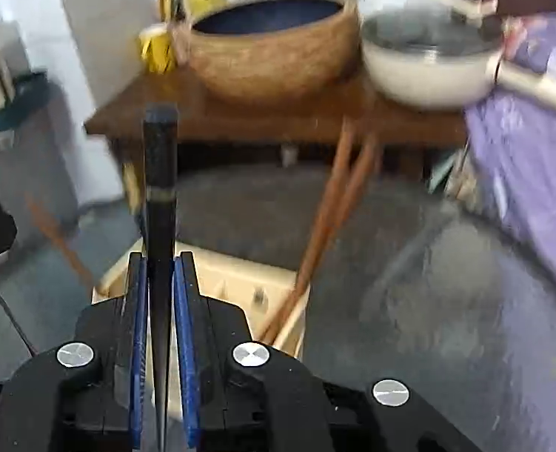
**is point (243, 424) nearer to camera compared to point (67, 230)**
yes

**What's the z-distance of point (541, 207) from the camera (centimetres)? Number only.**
66.0

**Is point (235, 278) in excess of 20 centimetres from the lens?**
yes

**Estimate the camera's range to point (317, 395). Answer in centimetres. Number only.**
7.8

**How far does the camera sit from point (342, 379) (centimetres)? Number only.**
41.9

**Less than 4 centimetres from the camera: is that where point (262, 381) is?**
no

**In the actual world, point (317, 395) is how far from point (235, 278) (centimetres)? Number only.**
25.9

